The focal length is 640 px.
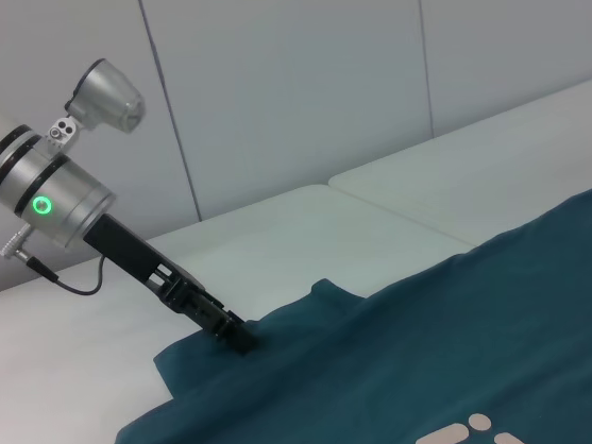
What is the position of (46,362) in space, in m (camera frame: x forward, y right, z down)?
(0.596, -0.228, 0.129)

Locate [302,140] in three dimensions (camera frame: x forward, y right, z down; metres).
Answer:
(0.918, 0.009, -0.116)

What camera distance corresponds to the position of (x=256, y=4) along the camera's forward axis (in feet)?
2.730

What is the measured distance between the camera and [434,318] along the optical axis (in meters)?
0.524

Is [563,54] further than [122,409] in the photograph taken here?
Yes

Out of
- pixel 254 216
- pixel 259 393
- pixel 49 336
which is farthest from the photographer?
pixel 254 216

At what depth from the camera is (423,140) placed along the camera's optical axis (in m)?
1.012

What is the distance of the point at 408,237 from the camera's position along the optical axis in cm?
69.5

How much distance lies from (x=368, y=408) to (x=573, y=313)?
0.183 m

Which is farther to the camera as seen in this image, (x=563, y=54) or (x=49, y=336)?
(x=563, y=54)

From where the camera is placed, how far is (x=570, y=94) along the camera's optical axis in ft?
3.567

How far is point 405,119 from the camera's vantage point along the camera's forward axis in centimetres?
98.4

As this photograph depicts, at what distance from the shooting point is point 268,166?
0.906 meters

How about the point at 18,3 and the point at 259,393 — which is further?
the point at 18,3

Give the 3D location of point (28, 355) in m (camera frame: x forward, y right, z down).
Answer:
(0.616, -0.252, 0.126)

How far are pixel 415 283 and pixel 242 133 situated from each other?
0.388 metres

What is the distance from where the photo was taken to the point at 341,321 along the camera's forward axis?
54.2 centimetres

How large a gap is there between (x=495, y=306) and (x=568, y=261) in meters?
0.095

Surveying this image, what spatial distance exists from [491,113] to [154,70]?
0.554 metres

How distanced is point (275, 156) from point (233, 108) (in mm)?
93

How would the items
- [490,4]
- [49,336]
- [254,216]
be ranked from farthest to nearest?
[490,4], [254,216], [49,336]

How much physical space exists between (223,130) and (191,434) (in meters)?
0.498

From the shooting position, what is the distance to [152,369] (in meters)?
0.550
